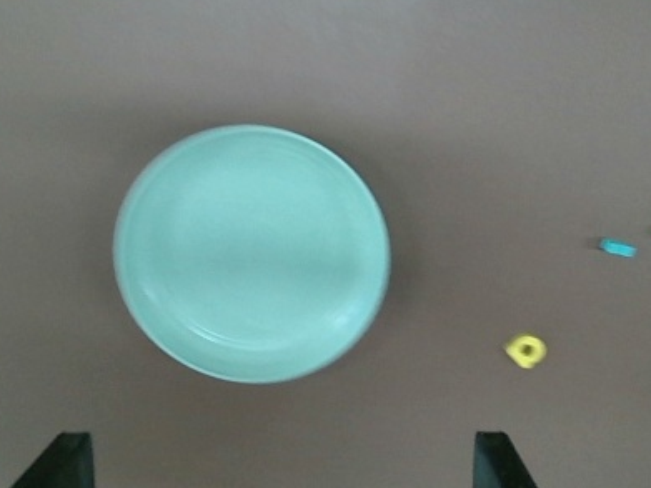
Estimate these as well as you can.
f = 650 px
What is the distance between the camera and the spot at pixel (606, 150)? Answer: The depth is 48.6 cm.
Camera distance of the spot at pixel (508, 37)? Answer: About 45.8 cm from the camera.
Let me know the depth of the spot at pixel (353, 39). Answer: I'd estimate 45.5 cm.
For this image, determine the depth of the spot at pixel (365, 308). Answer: Around 48.9 cm.
